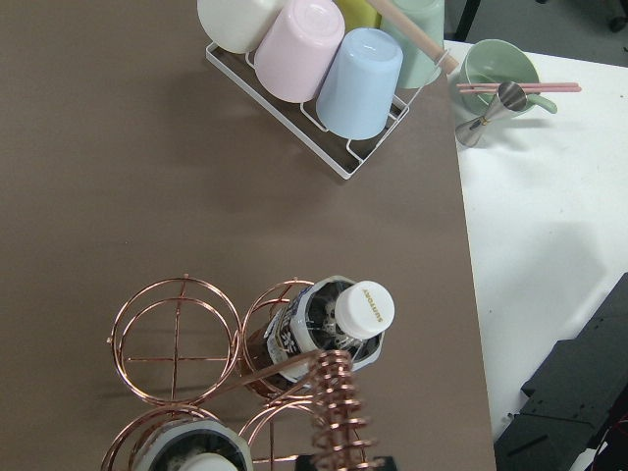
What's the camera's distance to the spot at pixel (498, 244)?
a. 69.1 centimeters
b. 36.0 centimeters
a
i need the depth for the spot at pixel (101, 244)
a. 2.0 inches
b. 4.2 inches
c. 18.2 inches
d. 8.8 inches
c
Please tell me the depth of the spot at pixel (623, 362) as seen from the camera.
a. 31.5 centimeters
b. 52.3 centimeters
b
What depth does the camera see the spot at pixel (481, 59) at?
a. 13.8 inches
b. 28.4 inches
b
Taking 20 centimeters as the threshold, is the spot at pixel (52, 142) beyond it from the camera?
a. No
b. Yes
b
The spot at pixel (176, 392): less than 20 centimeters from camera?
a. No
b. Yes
a
